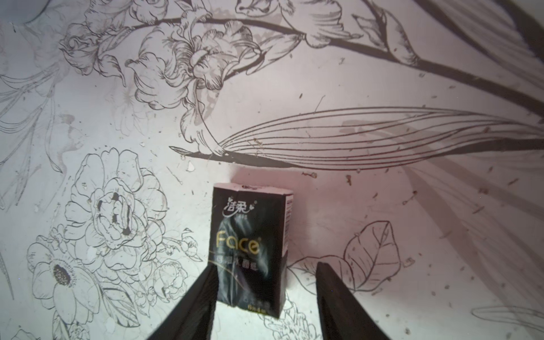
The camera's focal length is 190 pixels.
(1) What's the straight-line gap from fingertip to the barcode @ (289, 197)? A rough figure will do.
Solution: 4 centimetres.
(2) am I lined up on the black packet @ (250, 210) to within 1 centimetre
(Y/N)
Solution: N.
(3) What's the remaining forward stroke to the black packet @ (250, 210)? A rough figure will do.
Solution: 2 centimetres.
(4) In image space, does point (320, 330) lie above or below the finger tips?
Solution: In the photo, point (320, 330) is below the finger tips.
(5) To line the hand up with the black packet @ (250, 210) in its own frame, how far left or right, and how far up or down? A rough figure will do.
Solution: Left: 1 centimetre, then up: 2 centimetres.
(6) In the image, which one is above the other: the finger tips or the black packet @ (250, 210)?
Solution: In the image, the black packet @ (250, 210) is above the finger tips.
